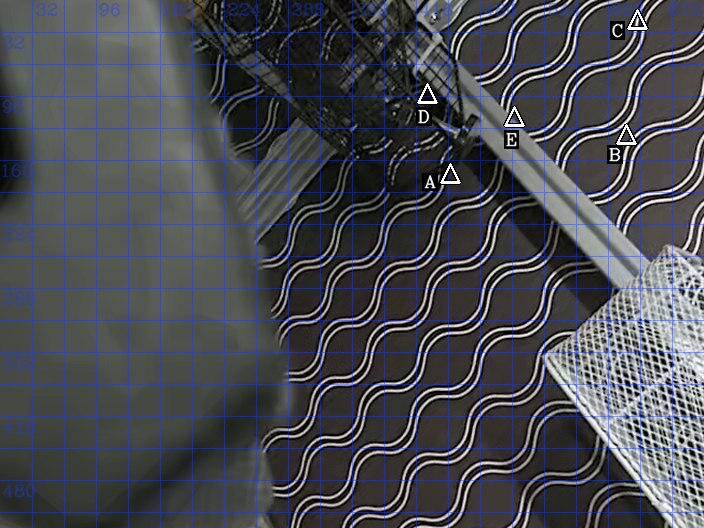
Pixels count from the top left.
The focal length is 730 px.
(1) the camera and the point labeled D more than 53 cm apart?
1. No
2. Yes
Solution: 2
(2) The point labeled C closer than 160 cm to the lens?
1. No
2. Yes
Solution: 2
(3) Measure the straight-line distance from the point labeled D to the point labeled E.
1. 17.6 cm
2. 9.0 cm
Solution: 2
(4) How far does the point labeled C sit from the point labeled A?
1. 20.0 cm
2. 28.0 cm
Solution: 1
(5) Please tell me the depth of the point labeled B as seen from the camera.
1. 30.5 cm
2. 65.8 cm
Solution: 2
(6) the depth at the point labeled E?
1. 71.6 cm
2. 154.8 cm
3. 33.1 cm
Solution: 1
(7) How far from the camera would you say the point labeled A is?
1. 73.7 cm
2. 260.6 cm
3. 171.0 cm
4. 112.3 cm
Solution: 1
